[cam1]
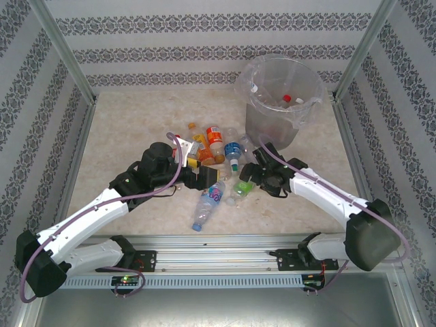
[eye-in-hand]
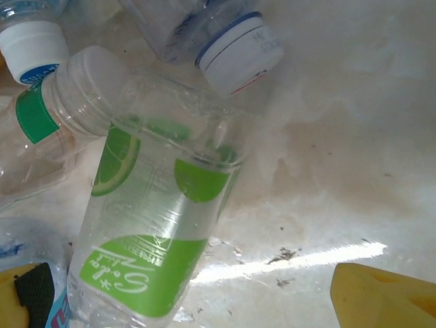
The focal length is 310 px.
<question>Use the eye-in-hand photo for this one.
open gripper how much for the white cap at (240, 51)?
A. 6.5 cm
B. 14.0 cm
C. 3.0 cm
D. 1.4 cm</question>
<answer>C. 3.0 cm</answer>
